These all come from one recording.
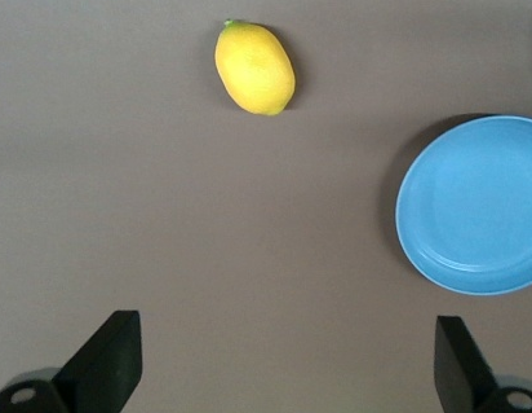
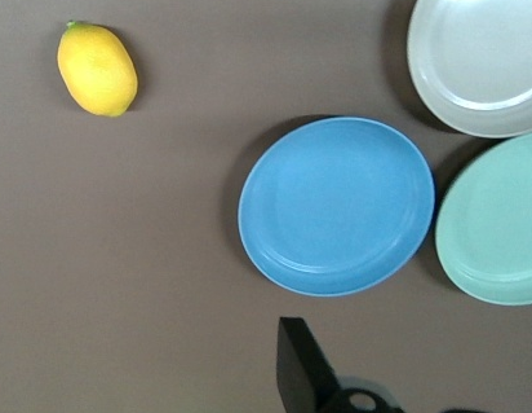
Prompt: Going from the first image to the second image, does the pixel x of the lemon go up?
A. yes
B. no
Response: B

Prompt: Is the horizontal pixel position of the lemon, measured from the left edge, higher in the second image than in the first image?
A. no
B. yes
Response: A

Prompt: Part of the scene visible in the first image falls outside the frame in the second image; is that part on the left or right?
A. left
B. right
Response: A

